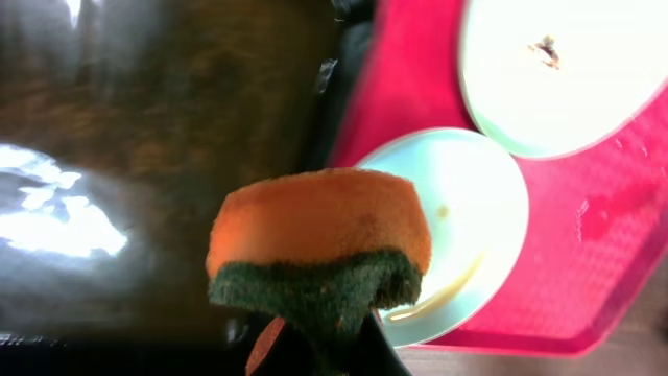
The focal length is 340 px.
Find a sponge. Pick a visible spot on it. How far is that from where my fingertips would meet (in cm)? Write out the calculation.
Where the fingertips would meet: pixel (331, 308), depth ≈ 9.5 cm
Sponge: pixel (318, 257), depth ≈ 6.7 cm
Forward = object depth - fingertip depth = 6.7 - 9.5 = -2.8 cm
Right of the fingertips ≈ -0.2 cm
Down from the fingertips ≈ -2.0 cm
Distance = √(forward² + right² + down²) = √((-2.8)² + (-0.2)² + (-2.0)²) = 3.4 cm
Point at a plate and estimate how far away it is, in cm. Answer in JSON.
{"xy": [462, 171], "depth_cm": 26.2}
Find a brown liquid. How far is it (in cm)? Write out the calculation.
Position in the image: (436, 299)
Opposite edges: (399, 321), (478, 266)
Span in the image = √((478 - 399)² + (321 - 266)²) = 96 px
Physical span ≈ 8.5 cm
Depth = focal length · physical span / span in the image = 340 · 8.5 / 96 = 30.1 cm
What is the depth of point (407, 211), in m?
0.078
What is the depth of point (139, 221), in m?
0.205
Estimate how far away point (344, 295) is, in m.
0.065
